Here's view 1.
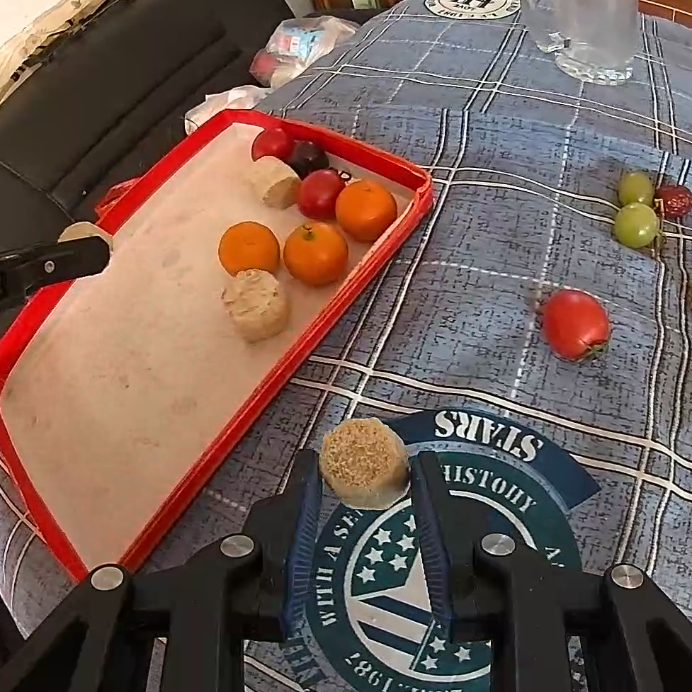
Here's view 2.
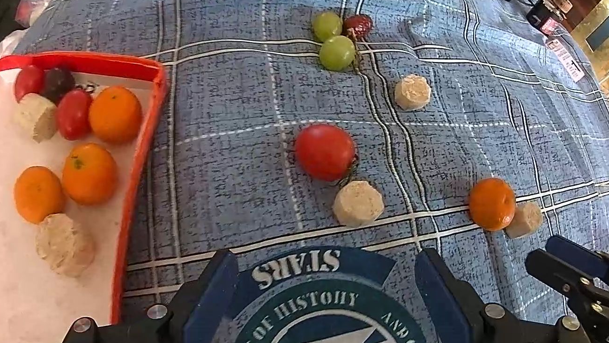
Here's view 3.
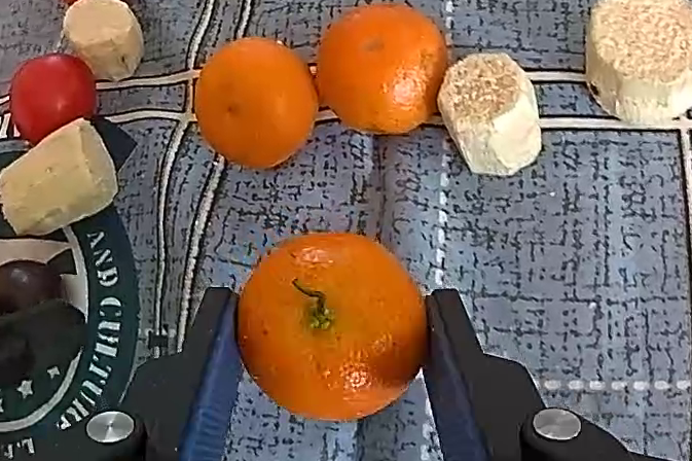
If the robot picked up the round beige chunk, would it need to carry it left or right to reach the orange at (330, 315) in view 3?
left
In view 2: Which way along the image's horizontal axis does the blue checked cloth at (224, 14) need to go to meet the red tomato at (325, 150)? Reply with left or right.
right
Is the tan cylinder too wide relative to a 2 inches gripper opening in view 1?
no
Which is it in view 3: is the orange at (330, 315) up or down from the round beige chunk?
down
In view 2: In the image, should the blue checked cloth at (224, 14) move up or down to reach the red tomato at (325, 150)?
down
